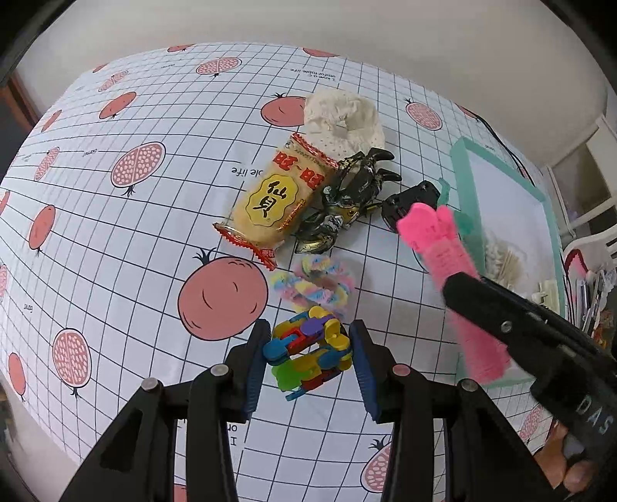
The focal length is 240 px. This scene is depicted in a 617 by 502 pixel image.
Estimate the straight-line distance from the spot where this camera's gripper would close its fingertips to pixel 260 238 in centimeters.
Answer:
6.8

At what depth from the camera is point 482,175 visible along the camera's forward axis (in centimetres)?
24.5

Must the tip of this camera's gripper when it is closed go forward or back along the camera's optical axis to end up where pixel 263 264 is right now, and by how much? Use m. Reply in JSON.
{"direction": "forward", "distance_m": 0.049}

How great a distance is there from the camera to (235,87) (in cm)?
23.6

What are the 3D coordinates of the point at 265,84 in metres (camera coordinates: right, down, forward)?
(-0.055, -0.238, 0.242)

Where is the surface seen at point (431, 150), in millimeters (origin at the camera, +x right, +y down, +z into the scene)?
(158, -144, 244)

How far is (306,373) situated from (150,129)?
0.30 metres

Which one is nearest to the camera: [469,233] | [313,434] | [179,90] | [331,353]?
[331,353]

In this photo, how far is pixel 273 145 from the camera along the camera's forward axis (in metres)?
0.21

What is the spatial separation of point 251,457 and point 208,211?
205mm

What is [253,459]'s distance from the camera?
0.443ft

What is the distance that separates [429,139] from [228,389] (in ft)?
1.09

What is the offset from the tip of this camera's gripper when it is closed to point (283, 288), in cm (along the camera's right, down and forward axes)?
(-1.5, -2.0, 2.1)

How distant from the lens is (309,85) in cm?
25.1

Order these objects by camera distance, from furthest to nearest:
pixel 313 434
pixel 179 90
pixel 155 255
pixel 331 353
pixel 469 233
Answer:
pixel 179 90
pixel 469 233
pixel 155 255
pixel 313 434
pixel 331 353

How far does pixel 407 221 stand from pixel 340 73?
303mm

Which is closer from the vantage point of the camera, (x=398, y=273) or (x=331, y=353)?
(x=331, y=353)

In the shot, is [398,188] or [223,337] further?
[398,188]

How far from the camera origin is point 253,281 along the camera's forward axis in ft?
0.57

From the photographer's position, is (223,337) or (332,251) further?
(332,251)

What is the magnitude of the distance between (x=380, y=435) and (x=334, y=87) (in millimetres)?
398

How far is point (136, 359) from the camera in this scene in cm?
14.4

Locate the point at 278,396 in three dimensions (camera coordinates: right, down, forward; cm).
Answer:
(-2.0, 9.6, 15.3)

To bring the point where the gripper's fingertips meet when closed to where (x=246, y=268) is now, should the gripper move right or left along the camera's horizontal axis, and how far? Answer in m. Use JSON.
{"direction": "left", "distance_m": 0.046}

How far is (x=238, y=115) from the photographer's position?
0.22 meters

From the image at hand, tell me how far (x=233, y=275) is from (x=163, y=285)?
6.0 cm

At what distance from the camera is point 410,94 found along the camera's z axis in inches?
11.08
